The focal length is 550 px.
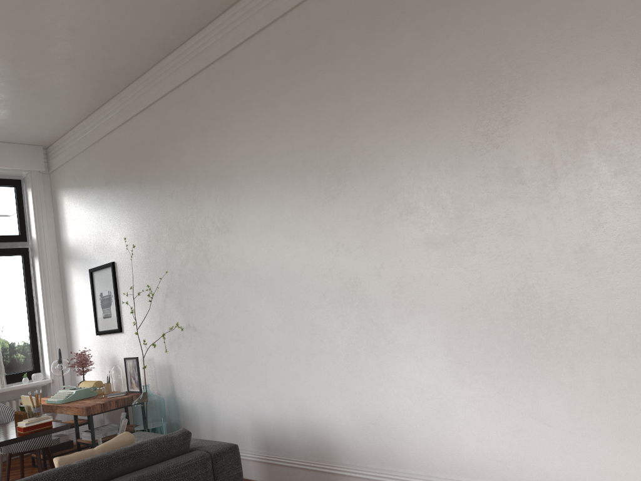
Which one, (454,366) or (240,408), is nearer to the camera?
(454,366)

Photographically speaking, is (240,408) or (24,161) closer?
(240,408)

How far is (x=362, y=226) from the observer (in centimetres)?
384

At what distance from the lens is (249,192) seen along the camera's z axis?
15.3ft

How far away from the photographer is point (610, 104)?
8.96 feet

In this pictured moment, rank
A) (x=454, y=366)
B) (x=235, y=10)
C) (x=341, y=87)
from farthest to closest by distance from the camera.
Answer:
(x=235, y=10) → (x=341, y=87) → (x=454, y=366)

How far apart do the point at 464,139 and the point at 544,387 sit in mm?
1472

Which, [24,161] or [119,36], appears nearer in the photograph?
[119,36]

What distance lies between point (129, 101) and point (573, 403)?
16.9ft

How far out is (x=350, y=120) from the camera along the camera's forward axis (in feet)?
12.7

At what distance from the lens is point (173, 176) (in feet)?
17.9

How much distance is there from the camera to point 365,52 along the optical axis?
3763 mm

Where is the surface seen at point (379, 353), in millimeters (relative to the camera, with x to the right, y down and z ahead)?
(399, 688, 3784)

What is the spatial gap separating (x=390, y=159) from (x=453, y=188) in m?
0.52

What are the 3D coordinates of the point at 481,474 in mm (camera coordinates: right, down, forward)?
(952, 1315, 3291)

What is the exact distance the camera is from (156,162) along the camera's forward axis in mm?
5681

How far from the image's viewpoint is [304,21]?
13.6 ft

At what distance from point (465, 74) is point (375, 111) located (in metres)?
0.67

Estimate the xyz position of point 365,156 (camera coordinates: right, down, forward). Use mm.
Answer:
(306, -659, 3800)

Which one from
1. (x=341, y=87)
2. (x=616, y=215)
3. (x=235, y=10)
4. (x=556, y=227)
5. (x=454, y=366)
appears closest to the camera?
(x=616, y=215)

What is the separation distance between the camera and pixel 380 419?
3.80 metres

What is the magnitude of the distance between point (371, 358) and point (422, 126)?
1590mm

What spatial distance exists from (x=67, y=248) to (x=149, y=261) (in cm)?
210
